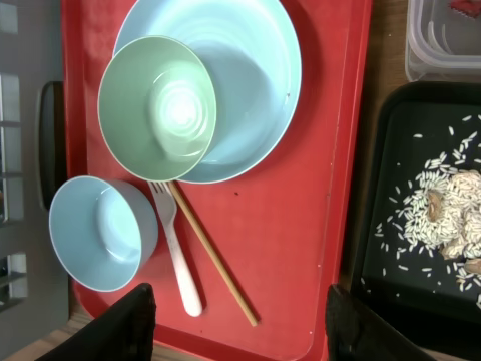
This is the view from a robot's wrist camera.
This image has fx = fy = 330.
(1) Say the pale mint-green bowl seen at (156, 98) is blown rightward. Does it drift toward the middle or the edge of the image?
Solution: the middle
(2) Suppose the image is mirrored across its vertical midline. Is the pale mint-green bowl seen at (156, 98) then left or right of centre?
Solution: right
